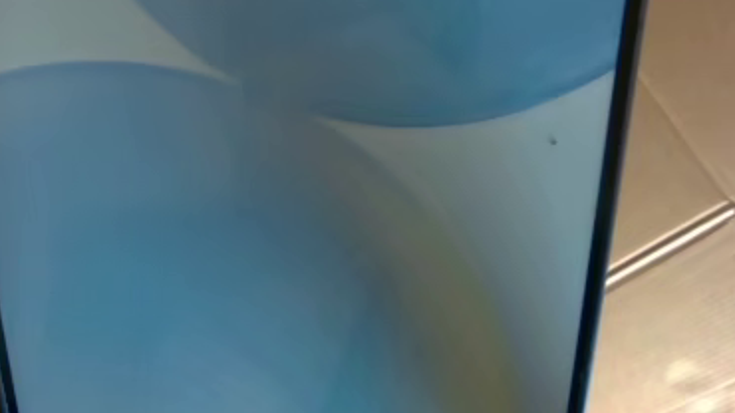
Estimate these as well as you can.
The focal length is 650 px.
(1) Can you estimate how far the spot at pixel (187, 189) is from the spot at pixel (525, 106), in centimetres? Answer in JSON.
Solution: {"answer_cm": 3.8}
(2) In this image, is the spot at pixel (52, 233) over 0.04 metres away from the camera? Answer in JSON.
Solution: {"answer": true}
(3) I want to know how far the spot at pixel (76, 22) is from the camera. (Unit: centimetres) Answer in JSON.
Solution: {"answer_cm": 6.7}
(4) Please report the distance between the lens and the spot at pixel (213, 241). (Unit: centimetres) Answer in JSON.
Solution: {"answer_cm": 7.4}
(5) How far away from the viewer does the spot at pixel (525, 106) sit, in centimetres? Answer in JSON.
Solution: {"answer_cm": 7.3}
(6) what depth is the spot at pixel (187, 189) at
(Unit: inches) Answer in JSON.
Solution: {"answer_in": 2.9}
